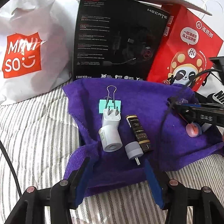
(1) What's the depth of the small grey USB adapter located at x=134, y=151 in this frame?
Solution: 16.4 cm
(2) Give me the range from the camera to the purple towel located at x=145, y=96.
Solution: 28.3 cm
(3) How wide must the gripper open to fit around the white roll located at x=110, y=139?
Solution: 2.7 cm
(4) Guess the length of the white roll located at x=110, y=139.
Solution: 4.0 cm
